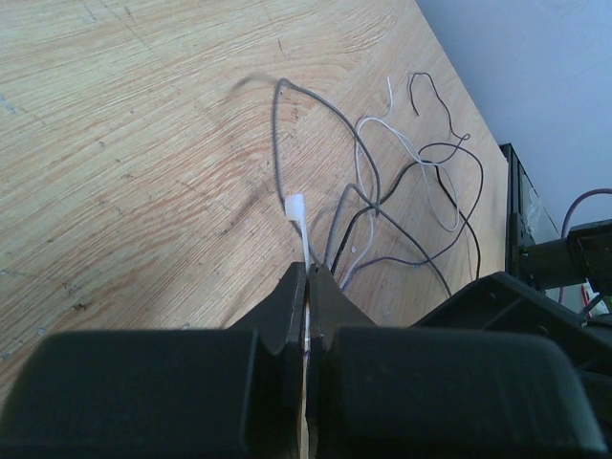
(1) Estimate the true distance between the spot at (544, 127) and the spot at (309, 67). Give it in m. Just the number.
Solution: 0.596
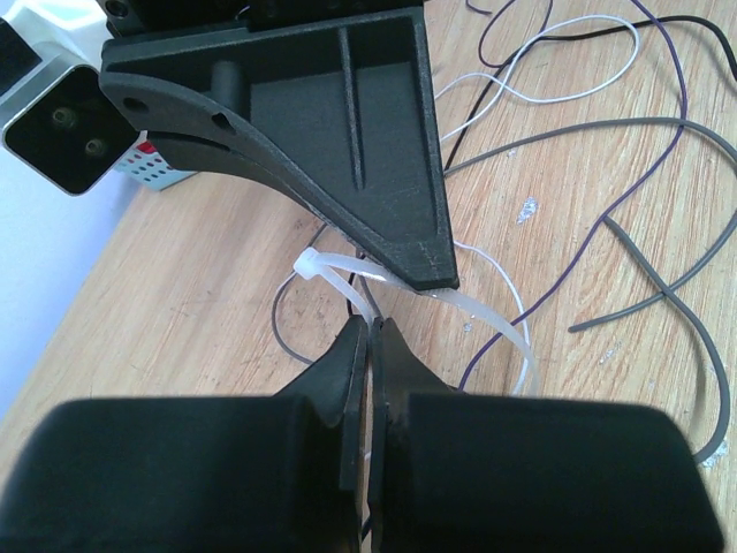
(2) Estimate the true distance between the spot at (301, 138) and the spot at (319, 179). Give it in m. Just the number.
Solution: 0.014
